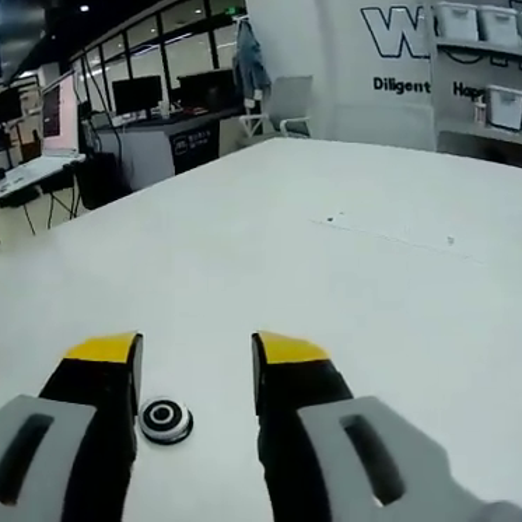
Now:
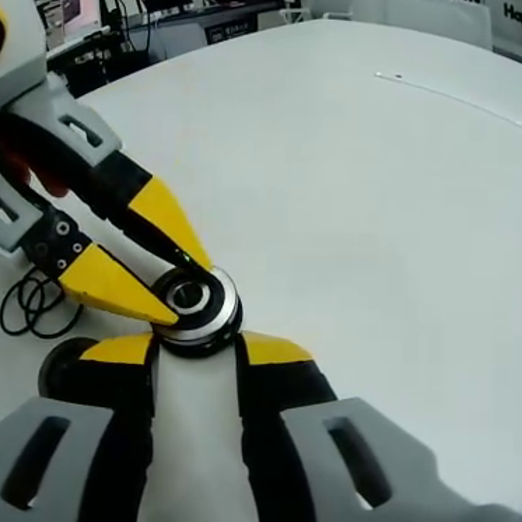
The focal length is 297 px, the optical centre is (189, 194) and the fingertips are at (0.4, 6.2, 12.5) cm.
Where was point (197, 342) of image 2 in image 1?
[166, 437]
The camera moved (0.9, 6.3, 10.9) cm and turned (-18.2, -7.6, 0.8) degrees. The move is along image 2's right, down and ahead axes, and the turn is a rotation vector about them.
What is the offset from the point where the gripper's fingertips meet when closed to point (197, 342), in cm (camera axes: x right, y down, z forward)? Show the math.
Same point in image 1: (166, 437)
Lens distortion: too large to triangulate
Depth ≈ 11.1 cm
Right of the camera ≈ 0.3 cm
Down from the camera ≈ 6.1 cm
Offset = (right, down, depth) - fingertips = (0.3, 6.1, 11.1) - (0.4, 6.2, 12.5) = (-0.1, -0.1, -1.4) cm
Between the fingers? yes
